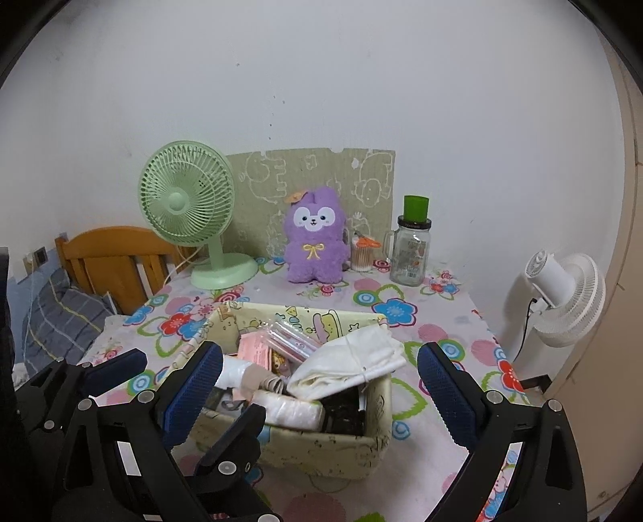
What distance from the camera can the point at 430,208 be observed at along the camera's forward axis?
56.7 centimetres

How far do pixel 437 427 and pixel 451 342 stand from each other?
0.526 ft

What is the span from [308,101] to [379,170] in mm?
243

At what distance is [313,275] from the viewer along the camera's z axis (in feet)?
1.72

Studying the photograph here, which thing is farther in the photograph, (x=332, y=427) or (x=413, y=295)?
(x=413, y=295)

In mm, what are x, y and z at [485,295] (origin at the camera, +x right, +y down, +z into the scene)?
(524, 65, 652)

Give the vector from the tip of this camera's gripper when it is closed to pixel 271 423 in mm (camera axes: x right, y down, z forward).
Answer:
(-34, 66, 18)

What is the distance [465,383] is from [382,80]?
62.3 centimetres

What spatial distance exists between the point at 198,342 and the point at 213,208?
0.27 meters

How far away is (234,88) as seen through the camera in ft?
1.54

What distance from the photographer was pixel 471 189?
0.53 meters

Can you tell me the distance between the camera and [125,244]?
0.66m

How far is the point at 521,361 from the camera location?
784mm

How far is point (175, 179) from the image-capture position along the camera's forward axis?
0.37 m

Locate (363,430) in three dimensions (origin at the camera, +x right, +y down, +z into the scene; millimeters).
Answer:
(43, 150, 203)

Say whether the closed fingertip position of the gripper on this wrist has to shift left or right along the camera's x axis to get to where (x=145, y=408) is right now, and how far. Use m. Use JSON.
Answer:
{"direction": "left", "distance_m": 0.059}

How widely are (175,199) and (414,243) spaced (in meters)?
0.47

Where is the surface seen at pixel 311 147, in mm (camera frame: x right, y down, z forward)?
(-19, -306, 536)

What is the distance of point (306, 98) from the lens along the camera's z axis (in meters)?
0.48

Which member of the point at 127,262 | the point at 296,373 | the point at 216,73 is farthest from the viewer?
the point at 127,262

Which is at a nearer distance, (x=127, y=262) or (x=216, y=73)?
(x=216, y=73)

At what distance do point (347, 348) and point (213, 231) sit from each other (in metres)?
0.38

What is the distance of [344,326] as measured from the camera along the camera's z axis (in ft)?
0.88

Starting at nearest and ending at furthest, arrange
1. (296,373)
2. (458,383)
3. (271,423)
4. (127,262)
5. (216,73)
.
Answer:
(458,383) → (271,423) → (296,373) → (216,73) → (127,262)

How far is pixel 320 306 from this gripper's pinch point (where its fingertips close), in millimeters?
324

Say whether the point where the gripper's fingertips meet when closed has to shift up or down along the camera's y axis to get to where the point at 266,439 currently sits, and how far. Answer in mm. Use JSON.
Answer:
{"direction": "down", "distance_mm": 81}

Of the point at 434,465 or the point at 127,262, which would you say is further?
the point at 127,262
